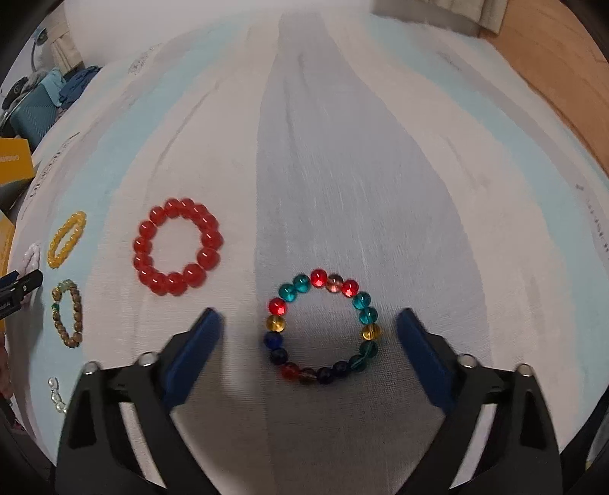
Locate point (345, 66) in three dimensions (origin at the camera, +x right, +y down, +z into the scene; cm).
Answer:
(5.7, -30.5, 30.5)

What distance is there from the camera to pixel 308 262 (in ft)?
0.455

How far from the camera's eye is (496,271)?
135 millimetres

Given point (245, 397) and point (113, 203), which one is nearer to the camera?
point (245, 397)

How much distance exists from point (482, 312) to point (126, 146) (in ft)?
1.315

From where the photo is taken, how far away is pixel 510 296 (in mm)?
126

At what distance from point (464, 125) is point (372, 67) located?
0.197 m

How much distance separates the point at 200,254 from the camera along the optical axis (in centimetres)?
13.3

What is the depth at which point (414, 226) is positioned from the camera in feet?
0.496

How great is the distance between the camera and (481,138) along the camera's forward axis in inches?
8.52

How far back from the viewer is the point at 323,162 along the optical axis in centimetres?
17.7

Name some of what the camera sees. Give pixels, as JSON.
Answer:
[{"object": "multicoloured bracelet", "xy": [322, 326]}]

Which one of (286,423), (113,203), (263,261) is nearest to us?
(286,423)

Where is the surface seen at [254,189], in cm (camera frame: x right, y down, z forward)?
(-4.1, -4.3, 16.3)

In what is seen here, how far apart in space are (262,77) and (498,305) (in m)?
0.398

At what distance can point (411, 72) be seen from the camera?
314mm

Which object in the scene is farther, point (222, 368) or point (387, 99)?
point (387, 99)

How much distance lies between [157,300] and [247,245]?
7.1 centimetres
